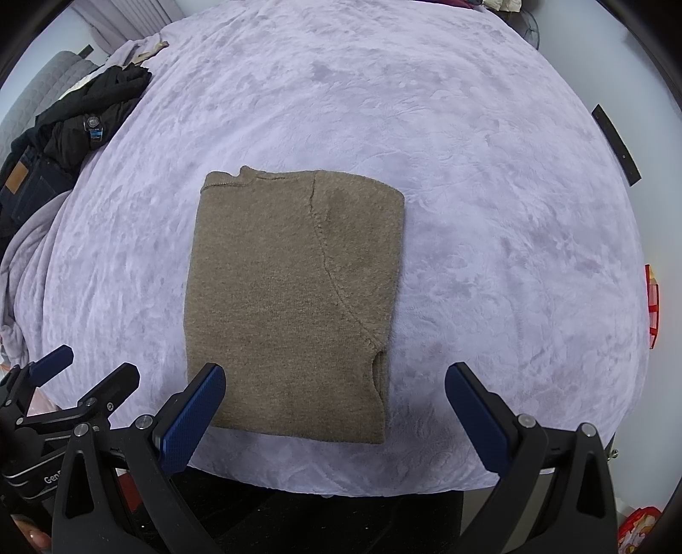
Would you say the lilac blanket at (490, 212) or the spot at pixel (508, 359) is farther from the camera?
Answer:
lilac blanket at (490, 212)
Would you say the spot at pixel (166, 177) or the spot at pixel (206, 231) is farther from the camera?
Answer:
spot at pixel (166, 177)
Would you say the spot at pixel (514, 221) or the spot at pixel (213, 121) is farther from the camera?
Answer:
spot at pixel (213, 121)
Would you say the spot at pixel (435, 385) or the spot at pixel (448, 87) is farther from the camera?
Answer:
spot at pixel (448, 87)
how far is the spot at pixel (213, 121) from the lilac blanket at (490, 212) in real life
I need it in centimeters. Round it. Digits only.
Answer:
46
